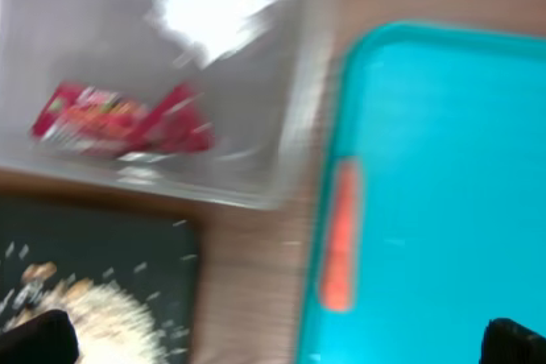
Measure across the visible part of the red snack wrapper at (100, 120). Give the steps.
True size: about 14.1 cm
Endpoints: (37, 120), (206, 122)
Size in pixels = sqrt((206 - 37)^2 + (122 - 120)^2) = 169 px
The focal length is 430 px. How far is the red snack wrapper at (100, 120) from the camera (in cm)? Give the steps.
Distance = focal length * true size / size in pixels = 430 * 14.1 / 169 = 35.9 cm
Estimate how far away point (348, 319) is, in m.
0.383
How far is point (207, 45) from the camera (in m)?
0.344
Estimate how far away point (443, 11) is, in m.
0.344
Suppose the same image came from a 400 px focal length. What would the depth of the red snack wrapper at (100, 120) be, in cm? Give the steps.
Distance = focal length * true size / size in pixels = 400 * 14.1 / 169 = 33.4 cm
